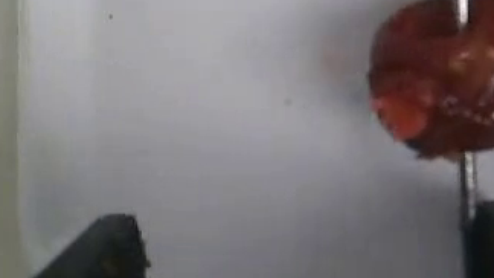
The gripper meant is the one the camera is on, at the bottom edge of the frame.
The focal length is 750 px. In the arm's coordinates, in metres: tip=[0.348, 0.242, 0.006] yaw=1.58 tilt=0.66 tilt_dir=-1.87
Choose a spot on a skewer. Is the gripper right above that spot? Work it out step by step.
Skewer: pixel (459, 19)
Spot straight below the gripper: (371, 223)
Gap right in the image ~ 0.021 m
Gap up in the image ~ 0.041 m
Image right, in the arm's axes = (cos(yaw), sin(yaw)) = (cos(1.58), sin(1.58)) = (-0.009, 1.000)
Image up, in the arm's axes = (-sin(yaw), cos(yaw)) = (-1.000, -0.009)
Move = gap right * image right + gap up * image up = 0.021 * (-0.009, 1.000) + 0.041 * (-1.000, -0.009) = (-0.041, 0.021) m
New position = tip + move = (0.348, 0.242) + (-0.041, 0.021) = (0.307, 0.263) m
Length of the move = sqrt((-0.041)**2 + 0.021**2) = 0.046 m
Lined up (within 0.02 m)? 0.046 >= 0.02, so no
